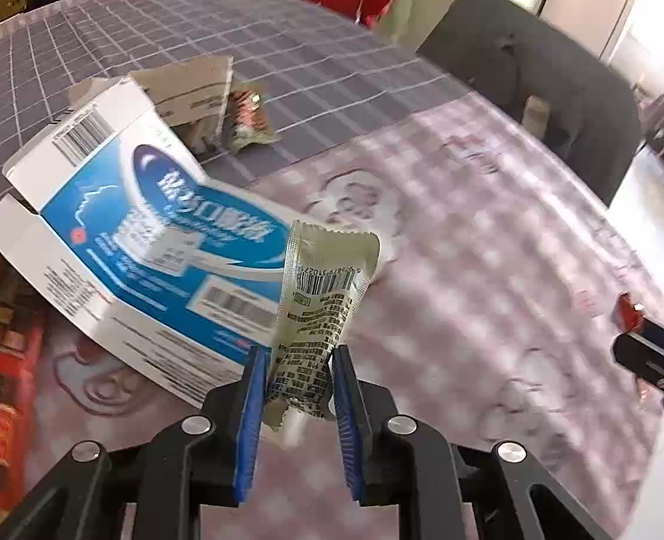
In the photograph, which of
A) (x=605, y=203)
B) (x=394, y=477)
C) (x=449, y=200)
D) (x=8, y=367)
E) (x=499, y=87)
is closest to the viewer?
(x=394, y=477)

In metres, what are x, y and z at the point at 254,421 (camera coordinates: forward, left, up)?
(0.082, 0.018, -0.037)

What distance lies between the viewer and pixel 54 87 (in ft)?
0.822

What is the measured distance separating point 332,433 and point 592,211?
1.046ft

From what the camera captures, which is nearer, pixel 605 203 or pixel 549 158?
pixel 549 158

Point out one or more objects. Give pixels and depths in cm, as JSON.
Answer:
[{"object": "small foil wrapper", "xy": [247, 119], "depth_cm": 24.2}, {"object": "opened blue-and-white medicine box", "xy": [156, 250], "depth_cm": 18.0}, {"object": "pale green snack wrapper", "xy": [320, 308], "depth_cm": 11.6}]

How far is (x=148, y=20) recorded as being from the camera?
348mm

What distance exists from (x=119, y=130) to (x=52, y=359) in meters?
0.124

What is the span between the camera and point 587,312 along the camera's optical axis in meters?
0.220

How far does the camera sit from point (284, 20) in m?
0.378

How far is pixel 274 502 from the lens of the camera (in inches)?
5.15

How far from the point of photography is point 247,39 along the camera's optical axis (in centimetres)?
33.4

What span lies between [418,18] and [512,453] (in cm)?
229.1

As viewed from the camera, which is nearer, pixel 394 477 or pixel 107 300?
pixel 394 477

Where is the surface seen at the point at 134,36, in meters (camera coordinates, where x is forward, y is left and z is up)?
(0.318, 0.226, 0.277)

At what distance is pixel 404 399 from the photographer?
0.166 meters

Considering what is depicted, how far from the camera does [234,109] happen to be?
0.240 m

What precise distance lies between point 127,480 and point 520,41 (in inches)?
33.46
